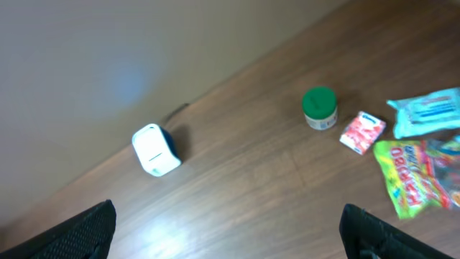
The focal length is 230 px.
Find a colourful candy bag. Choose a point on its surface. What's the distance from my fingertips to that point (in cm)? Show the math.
Where the fingertips would meet: at (227, 214), depth ≈ 9.5 cm
Colourful candy bag: at (419, 162), depth ≈ 41.4 cm
Ahead = object depth - fingertip depth = 41.4 - 9.5 = 31.9 cm
Right of the fingertips ≈ 34.4 cm
Down from the fingertips ≈ 2.7 cm
Distance = √(ahead² + right² + down²) = √(31.9² + 34.4² + 2.7²) = 47.0 cm
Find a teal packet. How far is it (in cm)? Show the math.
Pixel: (427, 112)
Edge pixels: (423, 95), (430, 132)
Apparent size = √((430 - 423)² + (132 - 95)²) = 38 px
True size ≈ 7.1 cm
Distance from the camera = focal length · true size / apparent size = 230 · 7.1 / 38 = 43.0 cm
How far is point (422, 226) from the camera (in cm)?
39.3
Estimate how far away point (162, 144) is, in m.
0.615
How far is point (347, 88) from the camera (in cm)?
54.0
